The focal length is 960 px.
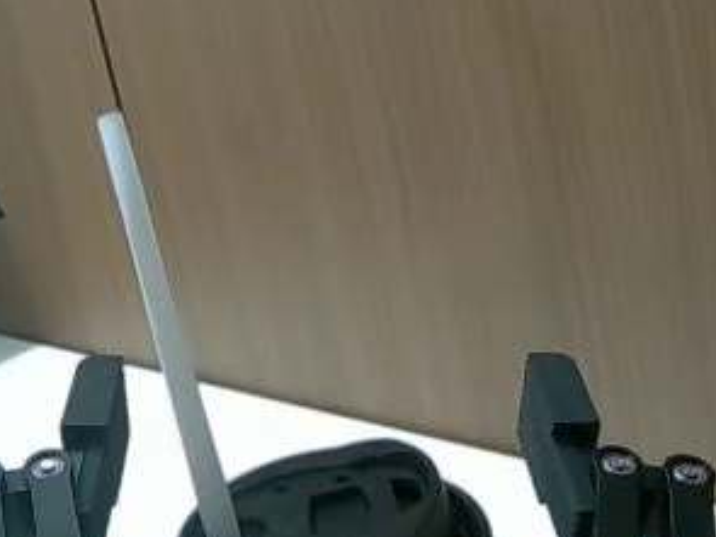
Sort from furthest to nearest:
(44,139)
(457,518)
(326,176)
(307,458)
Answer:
(44,139) > (326,176) > (307,458) > (457,518)

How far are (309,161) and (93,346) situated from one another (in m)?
0.320

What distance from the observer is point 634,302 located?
15.36 inches

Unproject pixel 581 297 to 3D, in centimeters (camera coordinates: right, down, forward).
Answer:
(9.1, 1.1, 40.6)

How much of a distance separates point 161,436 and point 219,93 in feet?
0.672

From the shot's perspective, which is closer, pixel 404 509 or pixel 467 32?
pixel 404 509

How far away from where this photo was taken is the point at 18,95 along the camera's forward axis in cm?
68.3

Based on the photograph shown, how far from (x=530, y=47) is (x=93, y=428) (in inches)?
10.86

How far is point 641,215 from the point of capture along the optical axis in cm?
37.3

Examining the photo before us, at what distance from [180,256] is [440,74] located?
25.0 cm

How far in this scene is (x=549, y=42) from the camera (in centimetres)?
37.1

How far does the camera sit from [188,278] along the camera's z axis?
23.63 inches

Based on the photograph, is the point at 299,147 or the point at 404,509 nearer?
the point at 404,509

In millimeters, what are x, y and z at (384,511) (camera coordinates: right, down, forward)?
(6, 59, 241)

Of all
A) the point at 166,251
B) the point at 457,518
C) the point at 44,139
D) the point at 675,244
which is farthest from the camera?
the point at 44,139

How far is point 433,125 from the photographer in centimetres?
42.4

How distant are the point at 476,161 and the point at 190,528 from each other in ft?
0.725

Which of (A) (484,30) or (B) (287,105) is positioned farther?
(B) (287,105)

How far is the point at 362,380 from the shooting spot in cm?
52.0

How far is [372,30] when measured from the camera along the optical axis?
16.88 inches

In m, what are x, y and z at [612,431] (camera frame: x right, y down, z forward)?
(0.106, 0.067, 0.421)

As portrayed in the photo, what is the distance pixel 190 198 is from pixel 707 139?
0.316 meters

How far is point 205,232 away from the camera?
0.571 metres
